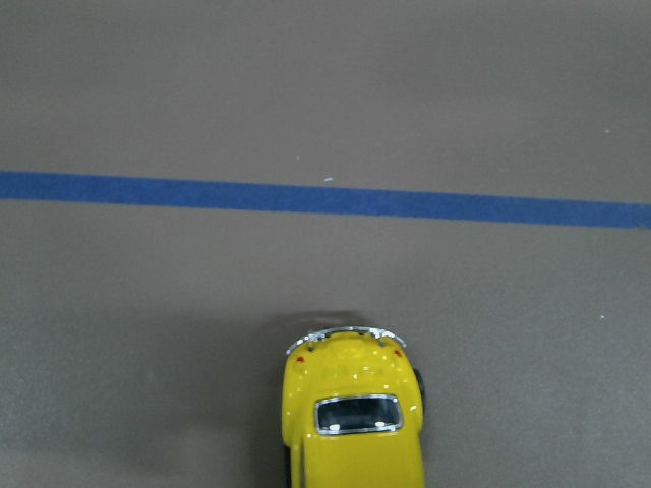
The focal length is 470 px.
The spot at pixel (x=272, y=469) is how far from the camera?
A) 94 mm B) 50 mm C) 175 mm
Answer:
C) 175 mm
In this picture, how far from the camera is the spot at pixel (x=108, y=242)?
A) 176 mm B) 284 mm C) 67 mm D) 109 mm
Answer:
A) 176 mm
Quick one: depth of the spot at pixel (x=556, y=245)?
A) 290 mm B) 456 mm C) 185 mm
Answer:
C) 185 mm
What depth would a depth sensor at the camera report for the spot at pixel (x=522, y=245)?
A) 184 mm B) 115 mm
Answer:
A) 184 mm
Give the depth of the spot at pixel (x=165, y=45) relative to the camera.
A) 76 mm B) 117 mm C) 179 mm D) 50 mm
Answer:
C) 179 mm
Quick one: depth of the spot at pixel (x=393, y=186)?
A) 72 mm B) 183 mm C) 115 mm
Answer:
B) 183 mm
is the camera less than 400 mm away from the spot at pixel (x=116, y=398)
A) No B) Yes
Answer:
B) Yes
